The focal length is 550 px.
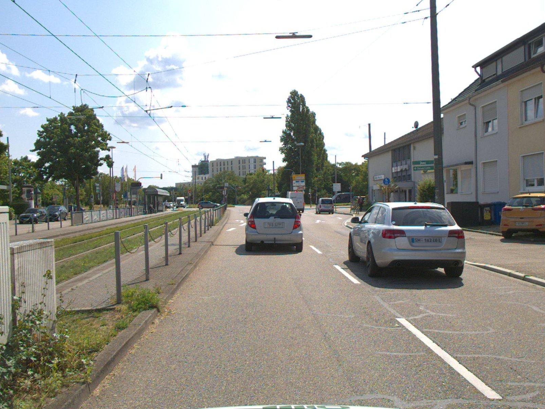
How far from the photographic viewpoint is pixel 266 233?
52.4 feet

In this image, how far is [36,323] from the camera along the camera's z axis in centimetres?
431

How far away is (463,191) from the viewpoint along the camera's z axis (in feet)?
107

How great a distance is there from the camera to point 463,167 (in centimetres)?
3234

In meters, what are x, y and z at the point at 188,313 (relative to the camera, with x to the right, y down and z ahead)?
(-1.11, 1.38, 7.35)

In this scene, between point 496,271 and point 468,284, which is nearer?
point 468,284

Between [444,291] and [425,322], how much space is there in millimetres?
2663

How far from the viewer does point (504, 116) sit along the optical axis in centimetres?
2705

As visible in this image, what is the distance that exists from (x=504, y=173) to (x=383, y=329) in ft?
76.6

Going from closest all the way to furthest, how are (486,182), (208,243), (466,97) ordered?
(208,243) < (486,182) < (466,97)

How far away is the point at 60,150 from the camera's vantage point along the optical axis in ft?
222

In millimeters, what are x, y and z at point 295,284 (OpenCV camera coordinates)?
(405, 1364, 9857)

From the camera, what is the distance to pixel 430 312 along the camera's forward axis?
7507 mm

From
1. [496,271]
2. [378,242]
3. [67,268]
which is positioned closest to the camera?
[378,242]

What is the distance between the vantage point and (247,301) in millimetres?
8242

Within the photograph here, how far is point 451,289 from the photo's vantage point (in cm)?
951

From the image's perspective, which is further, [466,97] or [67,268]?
[466,97]

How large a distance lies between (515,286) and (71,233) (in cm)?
2302

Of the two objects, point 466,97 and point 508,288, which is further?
point 466,97

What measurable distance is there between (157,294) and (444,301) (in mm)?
4542

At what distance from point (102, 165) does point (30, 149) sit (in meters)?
8.87

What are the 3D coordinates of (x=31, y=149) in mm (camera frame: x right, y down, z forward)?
(-30240, -6555, 69338)

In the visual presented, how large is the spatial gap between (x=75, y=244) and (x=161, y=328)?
15425 mm
